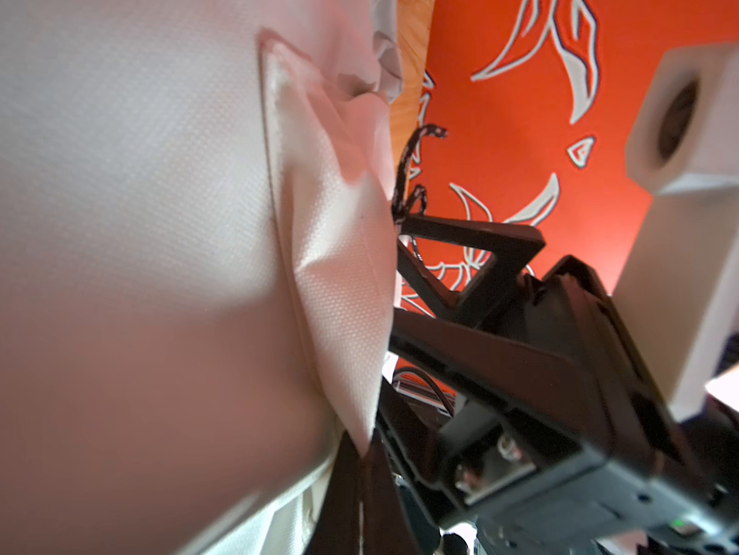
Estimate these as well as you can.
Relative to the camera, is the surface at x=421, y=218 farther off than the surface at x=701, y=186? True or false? true
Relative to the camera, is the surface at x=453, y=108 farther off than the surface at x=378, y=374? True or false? true
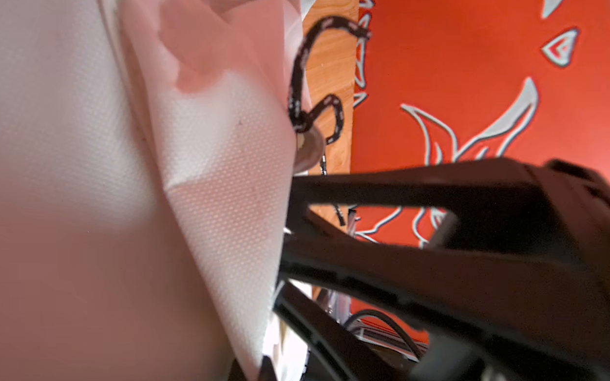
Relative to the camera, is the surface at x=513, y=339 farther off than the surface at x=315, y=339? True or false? false
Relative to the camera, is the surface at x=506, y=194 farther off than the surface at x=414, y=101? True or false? false
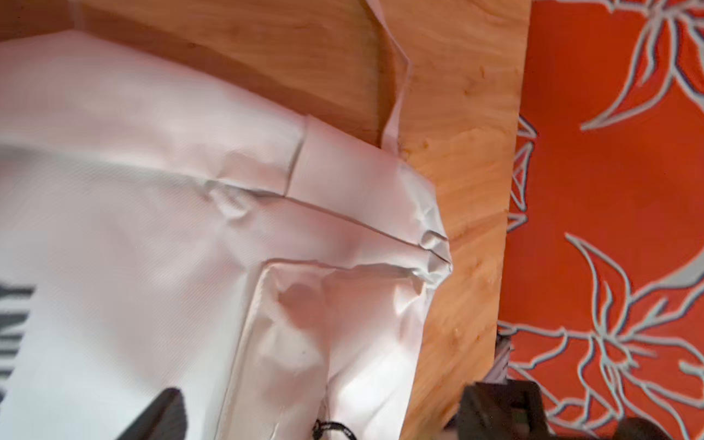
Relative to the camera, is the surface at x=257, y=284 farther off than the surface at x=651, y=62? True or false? false
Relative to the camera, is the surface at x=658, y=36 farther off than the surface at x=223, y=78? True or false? true
